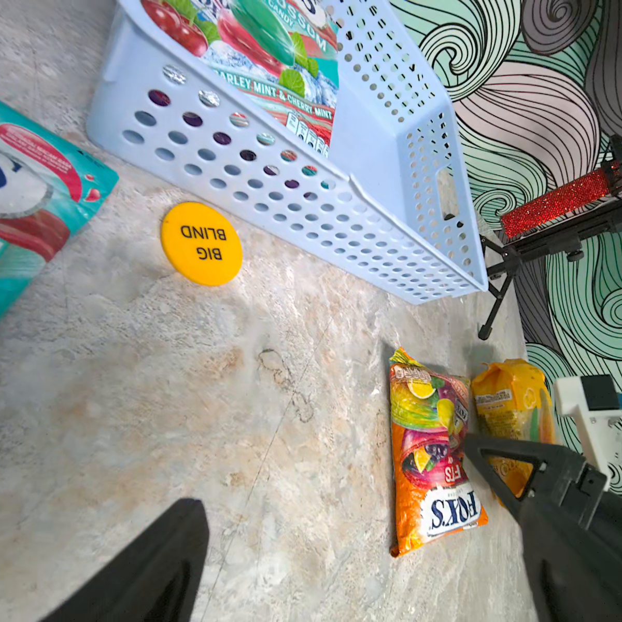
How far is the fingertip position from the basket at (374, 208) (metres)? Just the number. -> 0.181
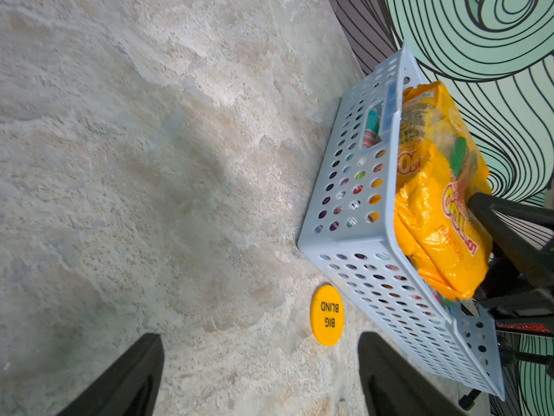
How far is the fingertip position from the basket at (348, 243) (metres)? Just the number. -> 0.096
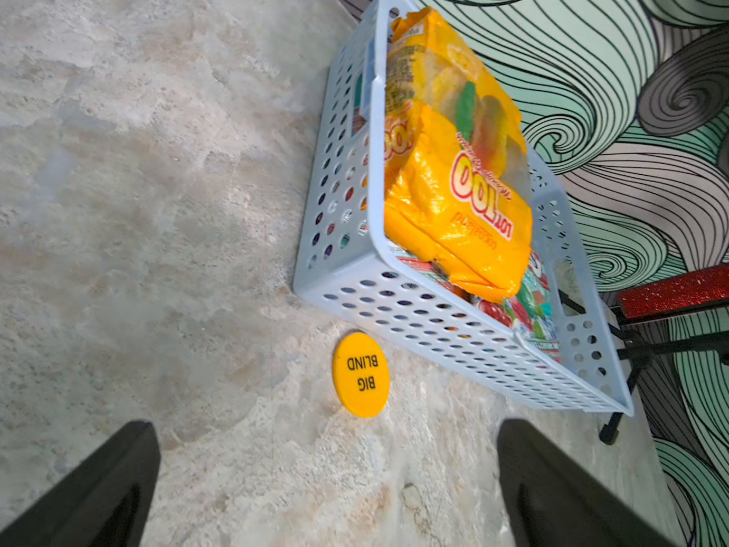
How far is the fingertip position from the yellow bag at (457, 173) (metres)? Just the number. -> 0.165
